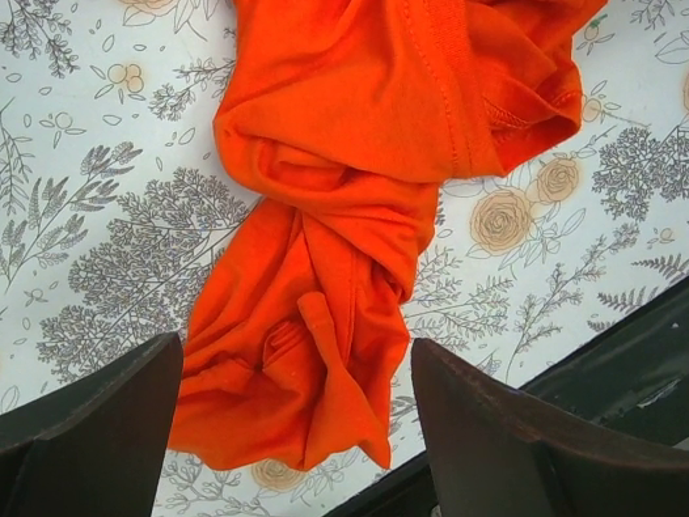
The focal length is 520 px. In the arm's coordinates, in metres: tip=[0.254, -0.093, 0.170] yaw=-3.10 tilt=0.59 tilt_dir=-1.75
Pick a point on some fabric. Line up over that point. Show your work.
Fabric: pixel (385, 83)
Where the gripper would land: (259, 242)
Error right in the picture: about 0.052 m
Error up in the picture: about 0.080 m
Picture right, in the arm's axes = (cos(yaw), sin(yaw)) = (cos(-3.10), sin(-3.10)) = (-0.999, -0.042)
Picture up, in the arm's axes = (-sin(yaw), cos(yaw)) = (0.042, -0.999)
Move = error right * picture right + error up * picture up = 0.052 * (-0.999, -0.042) + 0.080 * (0.042, -0.999) = (-0.049, -0.082) m
New position = tip + move = (0.254, -0.093) + (-0.049, -0.082) = (0.205, -0.175) m
Length of the move = sqrt((-0.049)^2 + (-0.082)^2) = 0.096 m
Lined up to begin with (within 0.02 m)? 0.096 >= 0.02, so no
